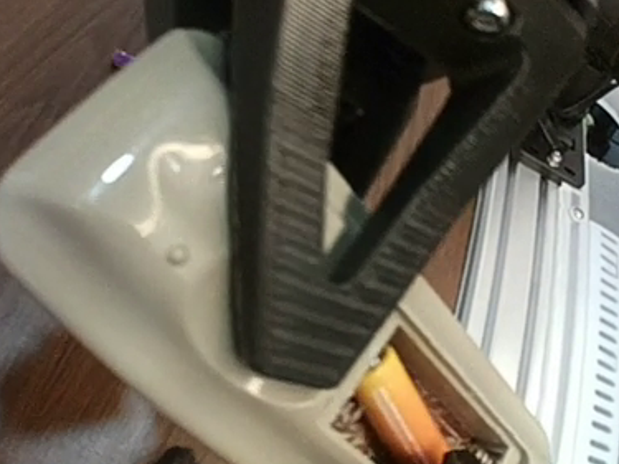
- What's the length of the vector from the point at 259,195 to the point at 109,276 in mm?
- 22 mm
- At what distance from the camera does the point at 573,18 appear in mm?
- 88 mm
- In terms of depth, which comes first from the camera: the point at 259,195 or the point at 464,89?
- the point at 259,195
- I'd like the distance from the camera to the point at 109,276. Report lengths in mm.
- 68 mm
